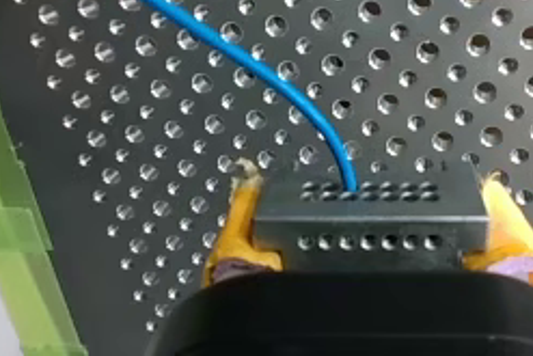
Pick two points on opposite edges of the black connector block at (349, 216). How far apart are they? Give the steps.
Actual size: about 3.9 cm
Edge pixels: (255, 216), (486, 216)
Size in pixels = 486 - 255 = 231 px
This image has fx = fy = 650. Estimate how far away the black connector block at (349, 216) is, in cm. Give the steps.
Distance = focal length * actual size / size in pixels = 650 * 3.9 / 231 = 11.0 cm
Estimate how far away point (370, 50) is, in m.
0.263
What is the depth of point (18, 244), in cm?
34.2
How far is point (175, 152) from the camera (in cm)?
30.0
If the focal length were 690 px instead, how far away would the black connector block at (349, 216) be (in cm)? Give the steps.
Distance = focal length * actual size / size in pixels = 690 * 3.9 / 231 = 11.6 cm
